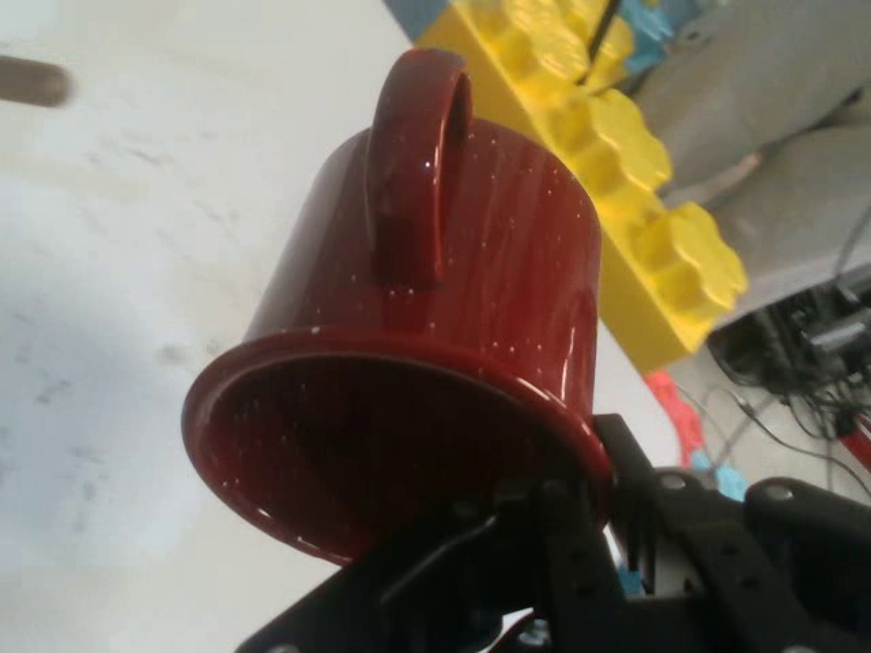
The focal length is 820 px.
the looped handle how wide
=> about 1.3 cm
Calculate the distance from the red mug located at (368, 327) to the looped handle located at (425, 102).
=> about 4.0 cm
Estimate the physical length of the looped handle from the picture.
=> about 4.6 cm
